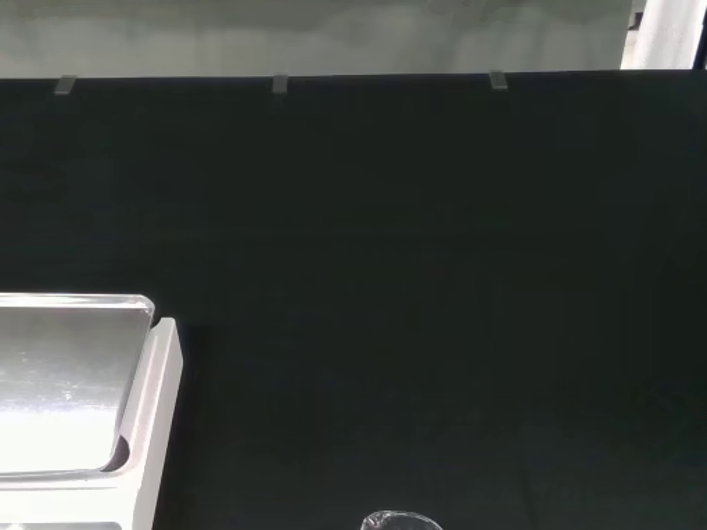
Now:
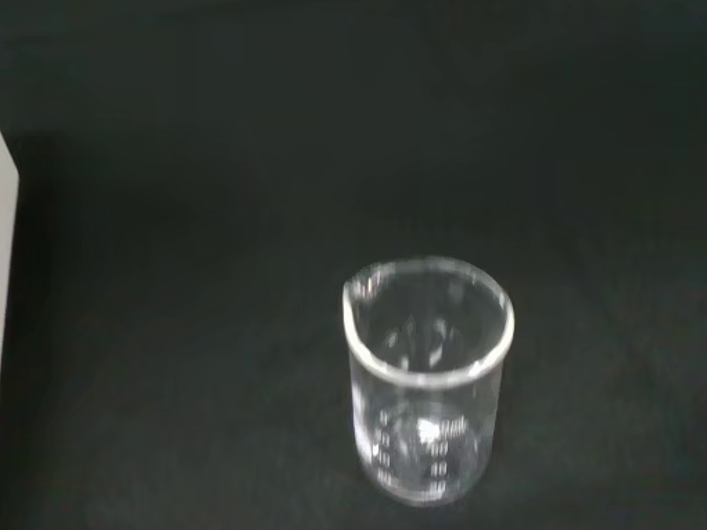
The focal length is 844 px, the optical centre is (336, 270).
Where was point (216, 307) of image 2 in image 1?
[290, 489]
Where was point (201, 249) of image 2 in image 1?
[289, 443]
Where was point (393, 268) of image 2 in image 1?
[391, 514]
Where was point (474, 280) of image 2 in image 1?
[437, 528]
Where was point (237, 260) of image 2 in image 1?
[310, 457]
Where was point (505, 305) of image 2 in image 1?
out of view
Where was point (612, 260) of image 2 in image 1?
[553, 513]
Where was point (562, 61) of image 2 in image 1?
[567, 342]
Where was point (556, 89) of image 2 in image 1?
[556, 366]
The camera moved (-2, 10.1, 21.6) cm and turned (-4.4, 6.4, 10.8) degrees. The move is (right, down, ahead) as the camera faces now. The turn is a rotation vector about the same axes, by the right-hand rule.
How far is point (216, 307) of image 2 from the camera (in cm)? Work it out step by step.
In image 1: (290, 489)
Lens distortion: small
With the camera's turn undone = (290, 489) rotated by (4.4, -6.4, -10.8) degrees = (232, 437)
Parallax in y = 437 - 307 = 130 px
Pixels from centre = 437 - 270 = 167 px
Depth = (focal length · move down - pixels from centre · move ahead) / parallax = (844 · 10.1 - 167 · 21.6) / 130 = (8524.4 - 3607.2) / 130 = 4917.2 / 130 = 37.8 cm
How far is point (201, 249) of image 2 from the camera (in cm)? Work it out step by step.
In image 1: (289, 443)
Lens distortion: small
With the camera's turn undone = (289, 443) rotated by (4.4, -6.4, -10.8) degrees = (223, 393)
Parallax in y = 393 - 249 = 144 px
Pixels from centre = 393 - 270 = 123 px
Depth = (focal length · move down - pixels from centre · move ahead) / parallax = (844 · 10.1 - 123 · 21.6) / 144 = (8524.4 - 2656.8) / 144 = 5867.6 / 144 = 40.7 cm
